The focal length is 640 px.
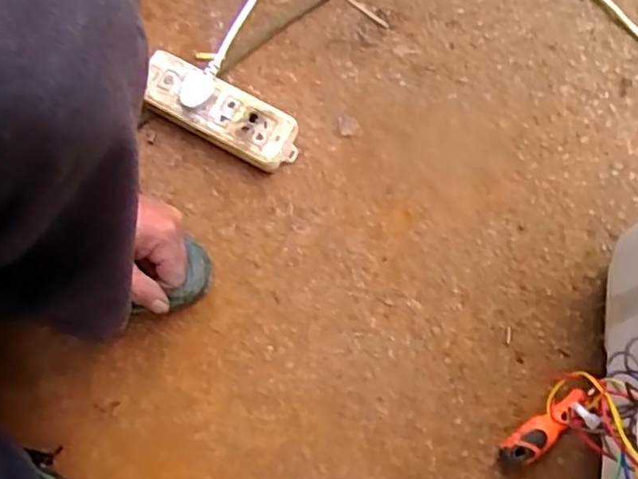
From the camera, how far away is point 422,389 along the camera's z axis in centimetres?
60.6

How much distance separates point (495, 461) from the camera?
0.584 m

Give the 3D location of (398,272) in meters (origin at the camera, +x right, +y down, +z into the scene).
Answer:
(0.080, 0.033, 0.640)

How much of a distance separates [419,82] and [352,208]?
16.3 centimetres

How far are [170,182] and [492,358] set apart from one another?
0.374 metres

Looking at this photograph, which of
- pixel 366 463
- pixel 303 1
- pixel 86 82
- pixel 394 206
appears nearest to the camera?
pixel 86 82

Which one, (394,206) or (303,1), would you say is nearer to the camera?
(394,206)

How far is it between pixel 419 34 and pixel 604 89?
210mm

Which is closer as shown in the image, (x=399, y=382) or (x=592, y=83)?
(x=399, y=382)

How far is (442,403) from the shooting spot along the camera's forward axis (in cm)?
60.2

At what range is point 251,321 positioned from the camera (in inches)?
24.95

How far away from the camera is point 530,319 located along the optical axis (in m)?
0.621

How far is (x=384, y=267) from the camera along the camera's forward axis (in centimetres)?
64.2

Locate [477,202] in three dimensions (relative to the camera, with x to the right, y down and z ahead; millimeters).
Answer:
(165, -39, 666)

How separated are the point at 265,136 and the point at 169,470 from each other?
337 mm

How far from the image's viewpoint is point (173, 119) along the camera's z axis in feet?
2.275

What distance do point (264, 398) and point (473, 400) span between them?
19.7 centimetres

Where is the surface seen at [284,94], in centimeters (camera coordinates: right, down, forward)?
(-3.9, -16.1, 71.1)

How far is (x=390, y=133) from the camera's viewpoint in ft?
2.266

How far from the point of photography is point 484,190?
0.671 m

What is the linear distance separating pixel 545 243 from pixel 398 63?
25.1cm

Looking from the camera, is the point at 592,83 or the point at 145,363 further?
the point at 592,83

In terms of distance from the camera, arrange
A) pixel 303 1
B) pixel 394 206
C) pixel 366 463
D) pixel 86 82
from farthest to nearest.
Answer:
pixel 303 1 → pixel 394 206 → pixel 366 463 → pixel 86 82
